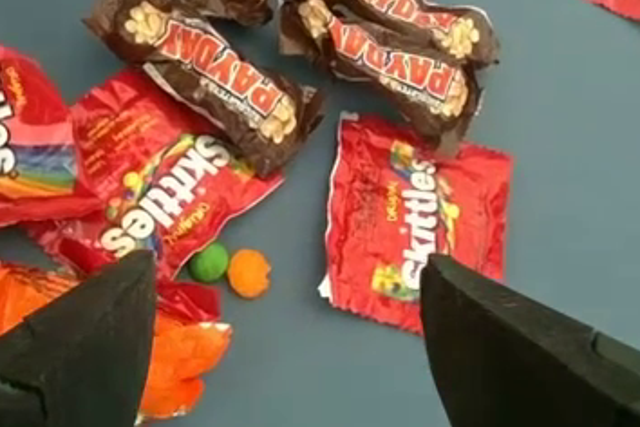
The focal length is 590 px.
- Could you estimate how far the orange candy at 248,270 is from the camera in cm? Reply in plain English.
- It's roughly 20.1 cm from the lens.
- Compute the lateral displacement of the orange candy at 248,270 from the center of the fingertips. (in cm) Reply in plain English.
- About 0.7 cm to the left, I think.
